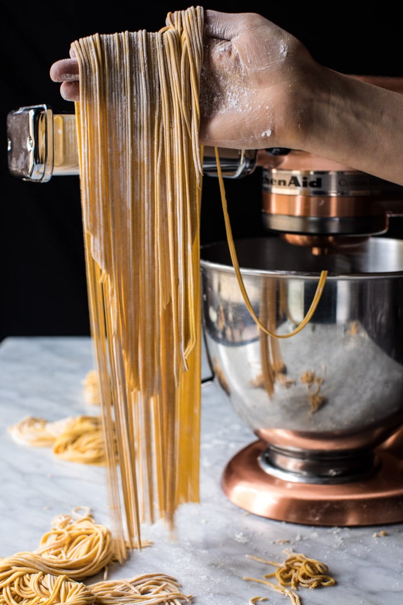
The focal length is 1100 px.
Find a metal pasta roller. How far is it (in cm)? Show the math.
Location: (59, 148)
Endpoints: (8, 139), (255, 165)
Apparent size = √((255 - 8)² + (165 - 139)²) = 248 px
Real size ≈ 21.0 cm
Depth = focal length · real size / apparent size = 1100 · 21.0 / 248 = 93.1 cm
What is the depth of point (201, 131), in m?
0.90
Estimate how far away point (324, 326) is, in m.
1.02
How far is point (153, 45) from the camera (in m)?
0.90
